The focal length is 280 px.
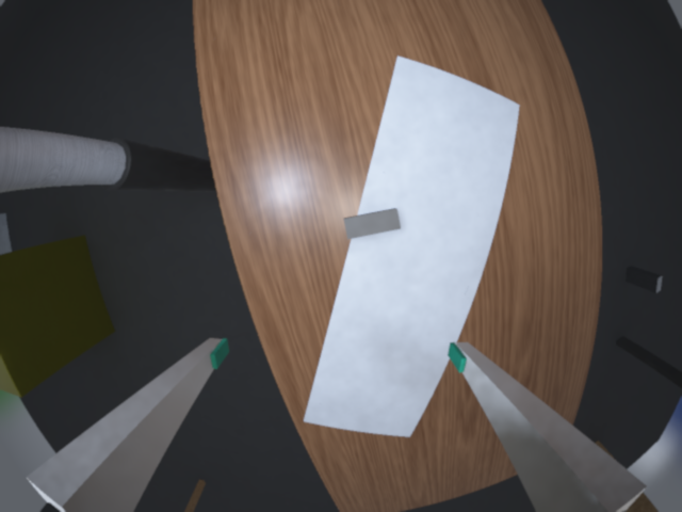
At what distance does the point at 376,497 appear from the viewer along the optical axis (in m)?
0.51

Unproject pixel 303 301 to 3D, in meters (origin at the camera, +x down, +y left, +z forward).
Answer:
(0.066, 0.055, 0.407)

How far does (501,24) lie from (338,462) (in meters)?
0.89

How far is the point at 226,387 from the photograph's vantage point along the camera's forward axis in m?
1.28

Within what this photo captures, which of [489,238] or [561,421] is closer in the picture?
[561,421]

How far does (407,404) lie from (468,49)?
0.60 meters

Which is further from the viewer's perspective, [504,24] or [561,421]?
[504,24]

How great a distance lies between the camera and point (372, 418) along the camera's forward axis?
1.473ft

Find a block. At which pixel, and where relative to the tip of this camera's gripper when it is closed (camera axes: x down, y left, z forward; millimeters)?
(372, 223), offset (-83, -42, 247)

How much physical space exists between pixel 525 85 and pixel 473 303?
37.6 cm

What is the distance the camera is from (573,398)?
1.504 ft

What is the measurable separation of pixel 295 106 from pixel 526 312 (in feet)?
1.63

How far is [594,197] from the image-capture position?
370 millimetres

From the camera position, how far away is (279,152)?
36.6 cm

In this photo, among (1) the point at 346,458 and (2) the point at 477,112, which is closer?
(2) the point at 477,112

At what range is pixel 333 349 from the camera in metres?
0.42

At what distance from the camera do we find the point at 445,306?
1.333 feet

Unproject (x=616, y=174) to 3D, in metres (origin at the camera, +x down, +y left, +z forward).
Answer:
(-0.479, -1.617, 1.041)
